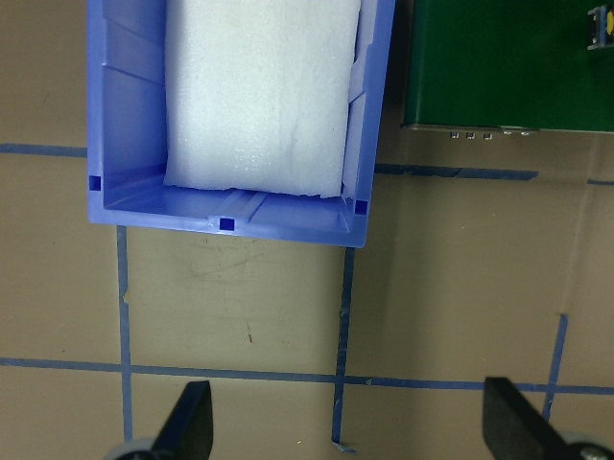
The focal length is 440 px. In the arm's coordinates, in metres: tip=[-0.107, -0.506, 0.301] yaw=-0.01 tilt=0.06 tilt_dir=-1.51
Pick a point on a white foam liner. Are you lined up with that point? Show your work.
White foam liner: at (260, 96)
Spot straight below the gripper: (322, 236)
Offset right in the image ~ -0.054 m
Offset up in the image ~ 0.136 m
Image right, in the arm's axes = (cos(yaw), sin(yaw)) = (cos(-0.01), sin(-0.01)) = (1.000, -0.010)
Image up, in the arm's axes = (-sin(yaw), cos(yaw)) = (0.010, 1.000)
Move = offset right * image right + offset up * image up = -0.054 * (1.000, -0.010) + 0.136 * (0.010, 1.000) = (-0.053, 0.137) m
Target = tip + move = (-0.107, -0.506) + (-0.053, 0.137) = (-0.160, -0.369) m
Length of the move = sqrt((-0.053)**2 + 0.137**2) = 0.147 m
Lined up (within 0.02 m)? 0.147 >= 0.02, so no
